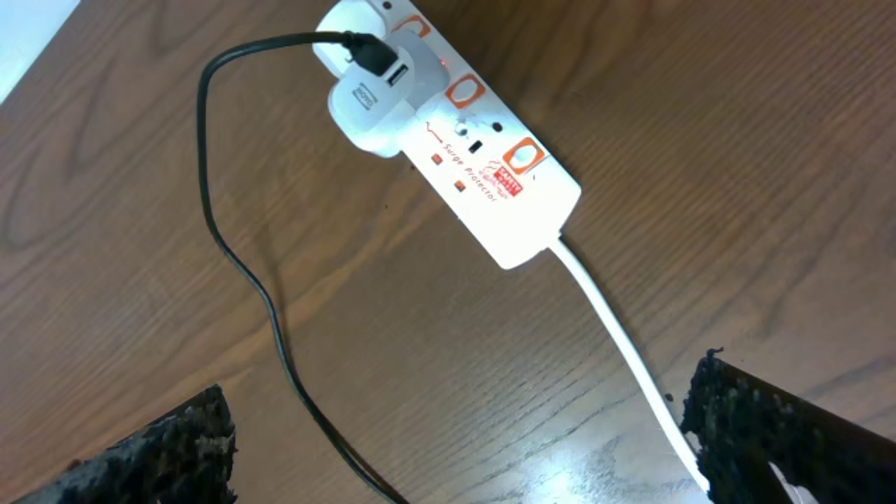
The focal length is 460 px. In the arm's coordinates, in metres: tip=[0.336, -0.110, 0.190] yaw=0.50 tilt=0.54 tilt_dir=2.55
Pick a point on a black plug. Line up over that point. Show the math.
Black plug: at (374, 56)
Where the gripper would land: (530, 319)
Gap right in the image ≈ -0.076 m
Gap up in the image ≈ 0.146 m
Image right, in the arm's axes = (cos(yaw), sin(yaw)) = (cos(0.50), sin(0.50)) = (0.878, 0.479)
Image up, in the arm's axes = (-sin(yaw), cos(yaw)) = (-0.479, 0.878)
Move = gap right * image right + gap up * image up = -0.076 * (0.878, 0.479) + 0.146 * (-0.479, 0.878) = (-0.137, 0.092) m
Goal = tip + move = (0.336, -0.110) + (-0.137, 0.092) = (0.199, -0.018) m
Distance to move = sqrt((-0.137)^2 + 0.092^2) = 0.165 m
Lined up before moving (within 0.02 m)? 0.165 >= 0.02, so no
